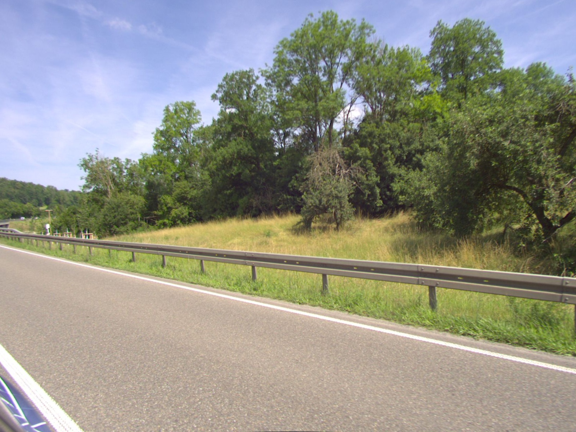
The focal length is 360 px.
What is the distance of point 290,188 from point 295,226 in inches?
331

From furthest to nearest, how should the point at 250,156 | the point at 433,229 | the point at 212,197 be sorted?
the point at 212,197 > the point at 250,156 > the point at 433,229

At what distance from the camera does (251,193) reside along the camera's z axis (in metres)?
47.4

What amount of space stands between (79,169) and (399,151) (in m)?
61.4

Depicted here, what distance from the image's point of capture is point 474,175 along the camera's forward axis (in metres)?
15.5

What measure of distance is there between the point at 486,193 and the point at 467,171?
1.90m

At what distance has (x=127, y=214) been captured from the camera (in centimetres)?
6544

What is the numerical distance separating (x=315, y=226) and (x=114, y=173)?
61.3 metres

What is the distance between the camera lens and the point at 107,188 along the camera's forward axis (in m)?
71.8

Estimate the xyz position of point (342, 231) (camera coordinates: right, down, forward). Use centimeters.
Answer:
(460, 129, 3020)

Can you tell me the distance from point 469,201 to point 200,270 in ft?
39.3

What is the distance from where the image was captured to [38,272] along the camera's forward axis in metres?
11.4

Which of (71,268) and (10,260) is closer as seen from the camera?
(71,268)

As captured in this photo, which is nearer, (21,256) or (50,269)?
(50,269)

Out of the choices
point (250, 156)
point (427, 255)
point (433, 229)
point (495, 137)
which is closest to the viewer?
point (495, 137)

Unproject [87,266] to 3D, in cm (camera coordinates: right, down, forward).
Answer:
(-703, 173, 1272)

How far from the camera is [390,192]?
111ft

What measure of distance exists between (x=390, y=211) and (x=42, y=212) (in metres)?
45.5

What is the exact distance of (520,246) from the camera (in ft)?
46.3

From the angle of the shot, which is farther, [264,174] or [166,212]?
[166,212]

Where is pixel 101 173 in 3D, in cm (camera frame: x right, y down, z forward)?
(-3618, -798, 7043)

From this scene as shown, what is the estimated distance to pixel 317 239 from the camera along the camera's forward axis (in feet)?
88.6

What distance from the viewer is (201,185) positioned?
63473 mm
